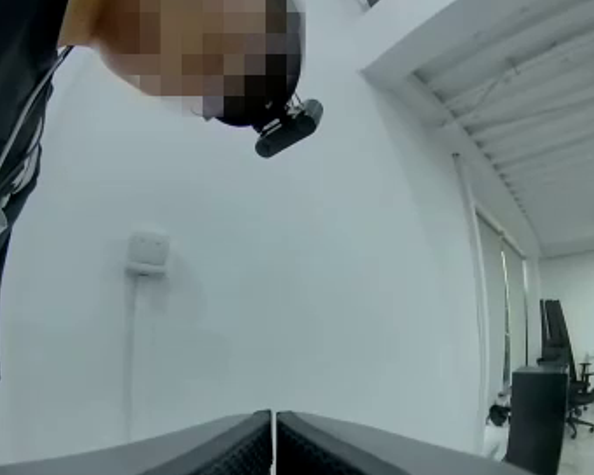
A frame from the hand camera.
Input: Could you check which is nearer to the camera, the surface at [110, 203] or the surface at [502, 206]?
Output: The surface at [110, 203]
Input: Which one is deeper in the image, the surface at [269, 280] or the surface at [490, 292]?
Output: The surface at [490, 292]
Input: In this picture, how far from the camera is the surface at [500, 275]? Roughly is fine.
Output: 9 feet
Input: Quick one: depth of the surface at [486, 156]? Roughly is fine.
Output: 7 feet
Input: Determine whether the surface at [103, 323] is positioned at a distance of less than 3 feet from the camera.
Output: Yes
